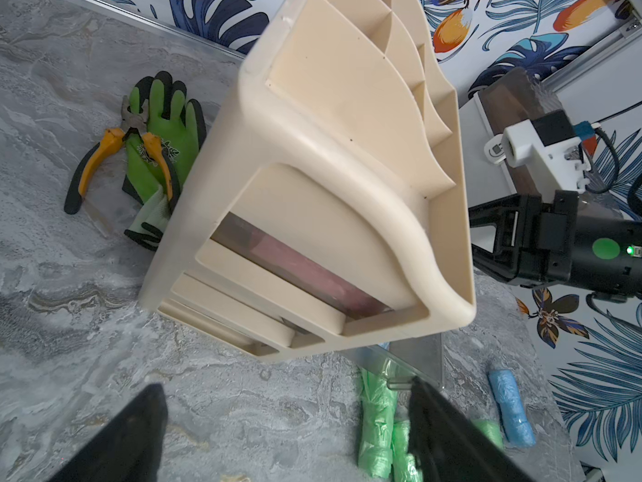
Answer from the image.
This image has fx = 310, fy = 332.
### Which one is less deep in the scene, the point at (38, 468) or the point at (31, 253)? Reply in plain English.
The nearer to the camera, of the point at (38, 468) and the point at (31, 253), is the point at (38, 468).

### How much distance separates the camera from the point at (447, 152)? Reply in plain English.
The point at (447, 152) sits 0.24 metres from the camera.

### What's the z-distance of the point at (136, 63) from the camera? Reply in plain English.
The depth at the point at (136, 63) is 0.39 metres.

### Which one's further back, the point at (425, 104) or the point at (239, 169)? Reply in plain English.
For the point at (425, 104) versus the point at (239, 169), the deeper object is the point at (425, 104).

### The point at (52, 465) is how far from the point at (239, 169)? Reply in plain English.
Taking depth into account, the point at (239, 169) and the point at (52, 465) are 0.29 metres apart.

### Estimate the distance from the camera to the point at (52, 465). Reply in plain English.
As far as I can tell, the point at (52, 465) is 0.23 metres from the camera.

